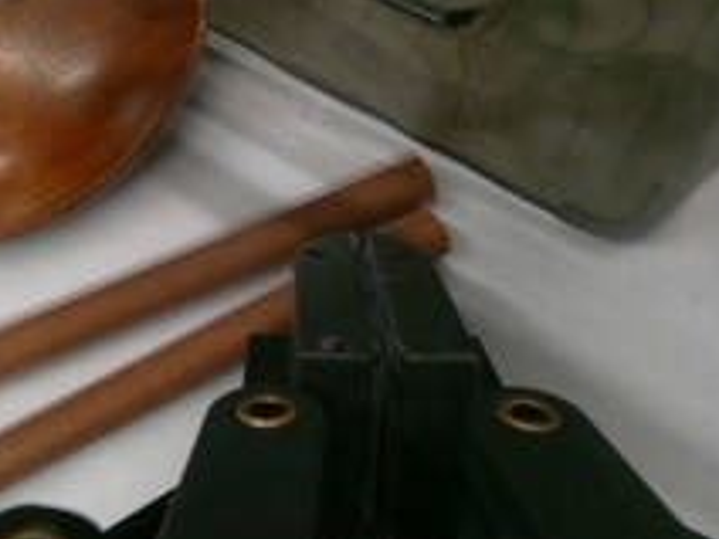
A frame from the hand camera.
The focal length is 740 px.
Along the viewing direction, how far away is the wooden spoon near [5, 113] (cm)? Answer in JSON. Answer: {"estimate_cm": 11.1}
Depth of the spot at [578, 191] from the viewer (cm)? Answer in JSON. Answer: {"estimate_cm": 11.6}
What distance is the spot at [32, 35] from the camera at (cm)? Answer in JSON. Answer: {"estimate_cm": 11.3}
